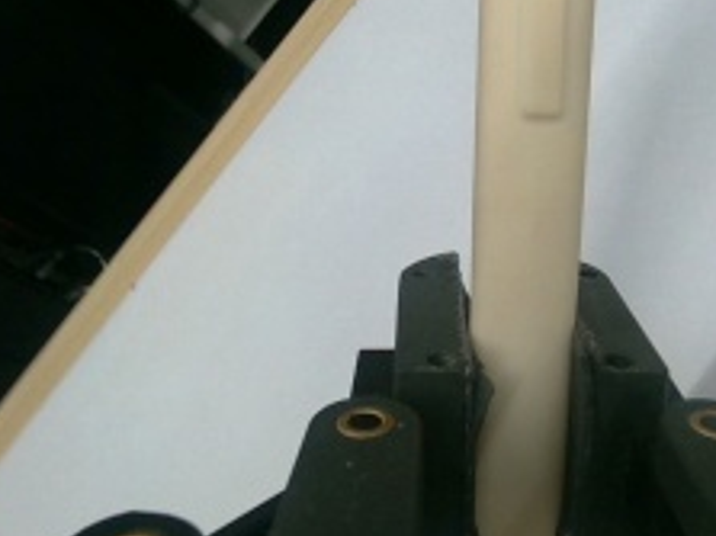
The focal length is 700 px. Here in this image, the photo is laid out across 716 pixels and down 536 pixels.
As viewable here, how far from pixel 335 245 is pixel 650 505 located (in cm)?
24.0

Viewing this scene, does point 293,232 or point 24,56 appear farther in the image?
point 24,56

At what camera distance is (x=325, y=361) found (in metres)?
0.274

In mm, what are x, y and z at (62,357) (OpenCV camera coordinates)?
(-170, 53, 428)

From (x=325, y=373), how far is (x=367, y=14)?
21.6 cm

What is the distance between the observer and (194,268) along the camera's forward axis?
0.376 metres

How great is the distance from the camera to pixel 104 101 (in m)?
1.333

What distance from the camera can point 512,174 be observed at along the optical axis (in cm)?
7.9

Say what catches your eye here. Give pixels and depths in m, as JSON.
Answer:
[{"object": "case", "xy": [534, 126], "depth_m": 0.078}]

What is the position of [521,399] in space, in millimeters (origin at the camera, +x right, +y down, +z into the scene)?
(20, 16, 82)

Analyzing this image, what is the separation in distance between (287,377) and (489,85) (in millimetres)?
219

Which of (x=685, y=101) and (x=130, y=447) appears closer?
(x=685, y=101)

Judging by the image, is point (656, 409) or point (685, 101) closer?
point (656, 409)

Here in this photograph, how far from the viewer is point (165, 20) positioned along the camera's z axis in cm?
147.3

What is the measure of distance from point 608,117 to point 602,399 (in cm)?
18.7

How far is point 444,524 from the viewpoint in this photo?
0.081m

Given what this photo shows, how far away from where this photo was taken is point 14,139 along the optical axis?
1296 millimetres

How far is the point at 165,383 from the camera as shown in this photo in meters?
0.341
